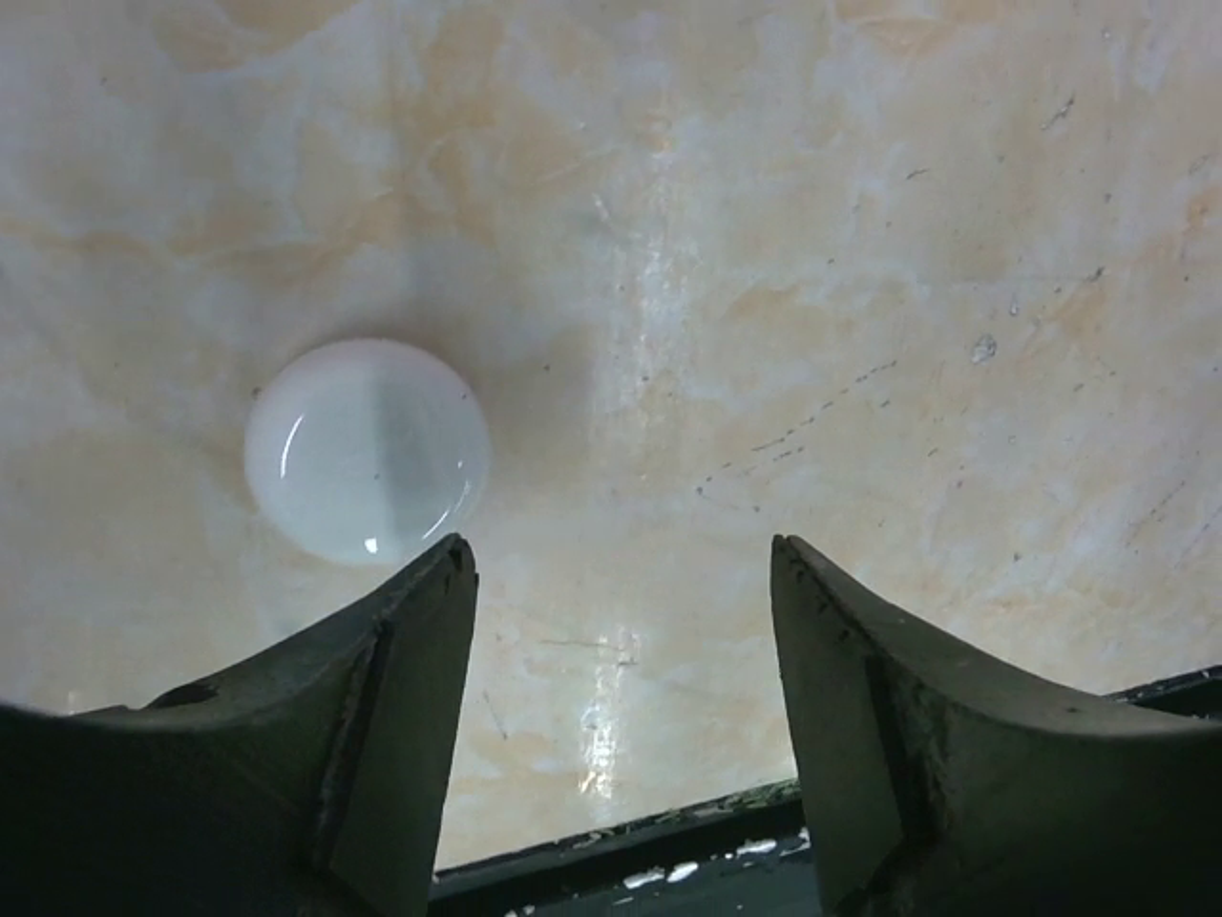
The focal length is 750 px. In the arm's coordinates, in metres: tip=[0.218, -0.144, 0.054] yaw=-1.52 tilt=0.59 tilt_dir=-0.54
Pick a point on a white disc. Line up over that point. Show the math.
White disc: at (367, 438)
Where the gripper would land: (564, 471)
Gap right in the image ≈ -0.045 m
Gap up in the image ≈ 0.015 m
Image right, in the arm's axes = (cos(yaw), sin(yaw)) = (cos(-1.52), sin(-1.52)) = (0.051, -0.999)
Image up, in the arm's axes = (-sin(yaw), cos(yaw)) = (0.999, 0.051)
Move = gap right · image right + gap up · image up = -0.045 · (0.051, -0.999) + 0.015 · (0.999, 0.051) = (0.013, 0.046) m
New position = tip + move = (0.218, -0.144) + (0.013, 0.046) = (0.231, -0.098) m
Length of the move = √(0.013² + 0.046²) = 0.048 m
Already lined up (within 0.02 m)? 0.048 ≥ 0.02, so no
